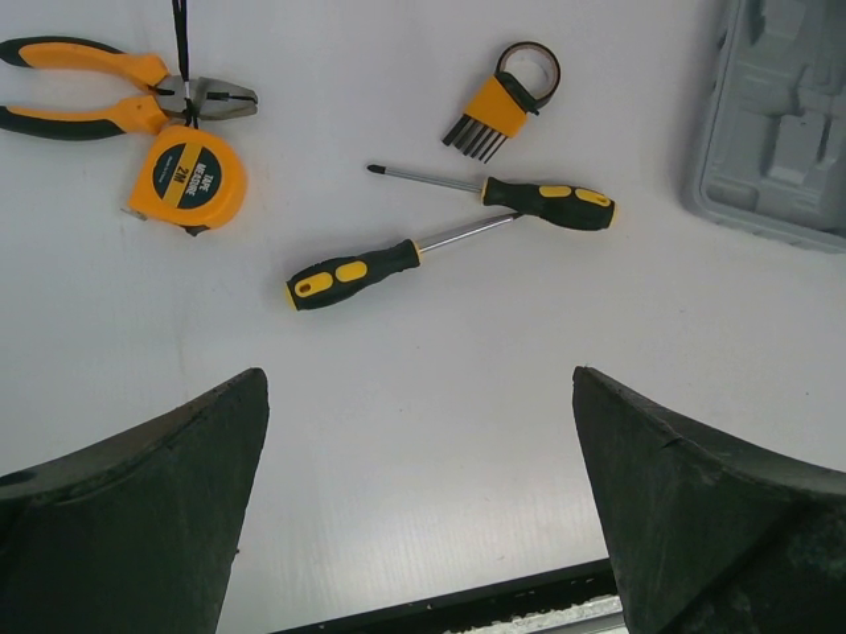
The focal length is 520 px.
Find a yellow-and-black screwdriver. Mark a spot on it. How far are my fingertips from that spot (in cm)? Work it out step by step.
Where the fingertips would meet: pixel (419, 382), depth ~ 14.9 cm
Yellow-and-black screwdriver: pixel (565, 205), depth ~ 31.2 cm
Ahead = object depth - fingertip depth = 31.2 - 14.9 = 16.3 cm
Right of the fingertips ~ 8.6 cm
Down from the fingertips ~ -8.7 cm
Total distance = sqrt(ahead**2 + right**2 + down**2) = sqrt(16.3**2 + 8.6**2 + (-8.7)**2) = 20.4 cm
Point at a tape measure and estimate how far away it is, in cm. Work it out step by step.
Pixel: (192, 181)
Edges: (146, 162), (241, 202)
Size in pixels = sqrt((241 - 146)**2 + (202 - 162)**2) = 103 px
Physical size ~ 5.9 cm
Distance from the camera = focal length * physical size / size in pixels = 520 * 5.9 / 103 = 29.8 cm
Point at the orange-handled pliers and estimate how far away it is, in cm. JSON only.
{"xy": [218, 99], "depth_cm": 31.4}
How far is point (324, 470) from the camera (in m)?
0.314
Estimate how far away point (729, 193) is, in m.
0.330
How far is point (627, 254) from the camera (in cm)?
33.4
